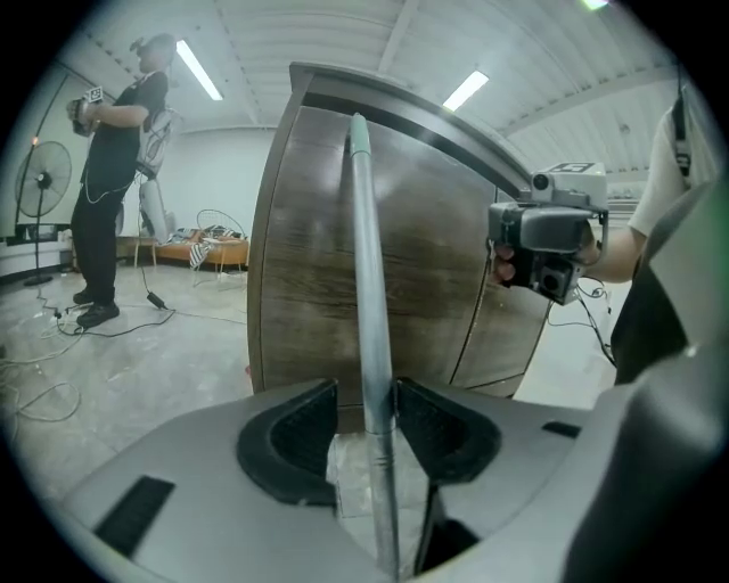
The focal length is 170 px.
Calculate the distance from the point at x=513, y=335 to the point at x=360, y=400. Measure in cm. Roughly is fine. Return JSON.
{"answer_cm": 41}
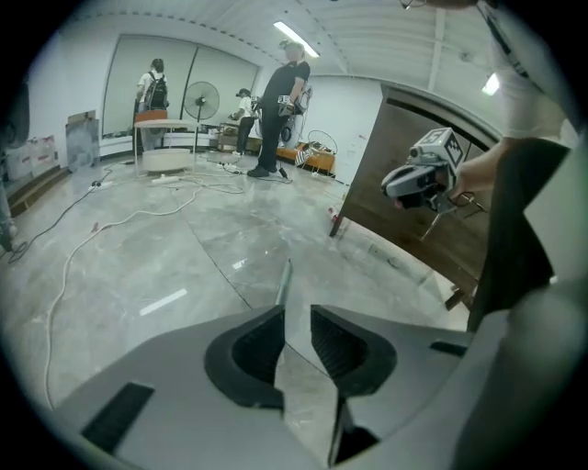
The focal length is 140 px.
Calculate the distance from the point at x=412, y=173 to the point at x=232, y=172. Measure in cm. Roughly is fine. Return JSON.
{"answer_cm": 156}
